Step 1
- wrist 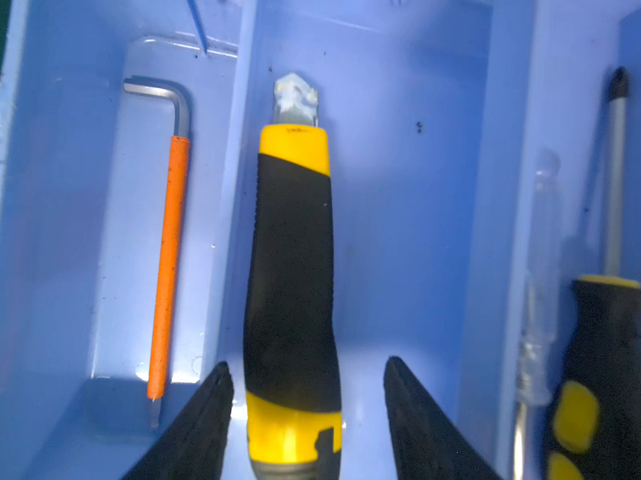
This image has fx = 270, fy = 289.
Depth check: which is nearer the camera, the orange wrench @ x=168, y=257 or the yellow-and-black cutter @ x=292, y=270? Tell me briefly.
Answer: Closer: the yellow-and-black cutter
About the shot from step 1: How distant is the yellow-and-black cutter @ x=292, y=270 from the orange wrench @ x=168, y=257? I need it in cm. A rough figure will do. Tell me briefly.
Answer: 11 centimeters
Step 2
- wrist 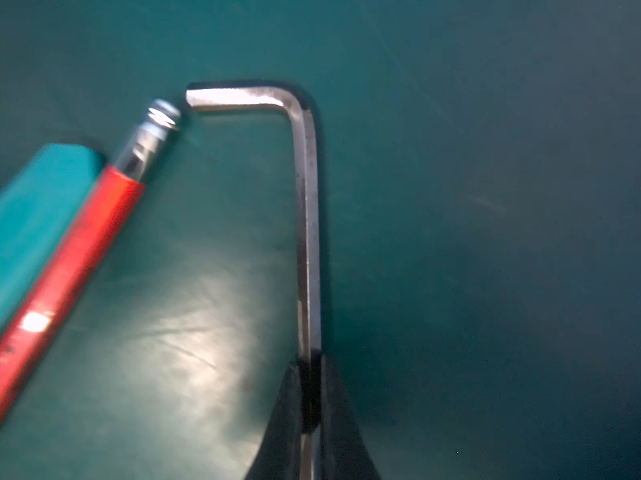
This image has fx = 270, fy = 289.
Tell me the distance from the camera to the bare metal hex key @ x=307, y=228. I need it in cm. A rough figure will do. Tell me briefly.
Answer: Close to 10 centimeters.
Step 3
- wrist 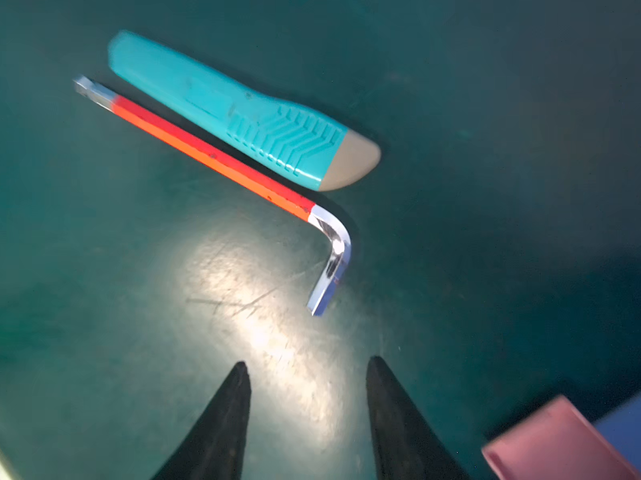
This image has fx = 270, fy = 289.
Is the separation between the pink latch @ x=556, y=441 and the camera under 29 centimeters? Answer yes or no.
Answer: Yes
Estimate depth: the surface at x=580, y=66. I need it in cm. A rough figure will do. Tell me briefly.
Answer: The camera is 13 centimeters from the surface at x=580, y=66.
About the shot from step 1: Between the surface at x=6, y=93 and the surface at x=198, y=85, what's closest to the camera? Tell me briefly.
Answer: The nearer one is the surface at x=6, y=93.
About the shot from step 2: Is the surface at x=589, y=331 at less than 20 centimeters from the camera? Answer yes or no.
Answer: Yes
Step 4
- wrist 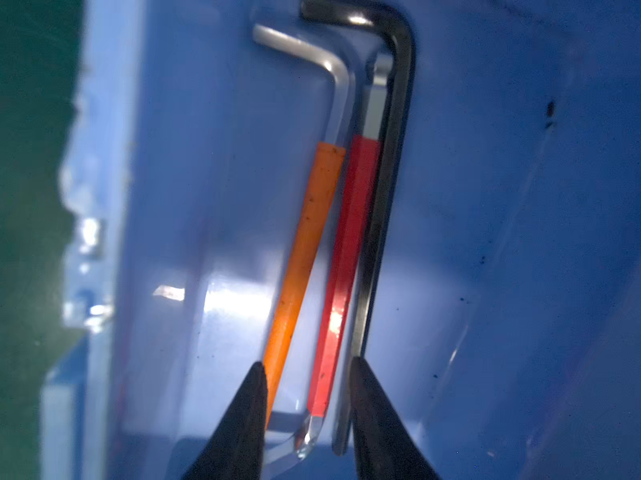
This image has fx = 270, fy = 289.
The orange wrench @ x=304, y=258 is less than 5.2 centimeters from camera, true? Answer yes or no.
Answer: No
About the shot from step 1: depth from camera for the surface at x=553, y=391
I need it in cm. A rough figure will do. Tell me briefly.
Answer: The depth is 10 centimeters.
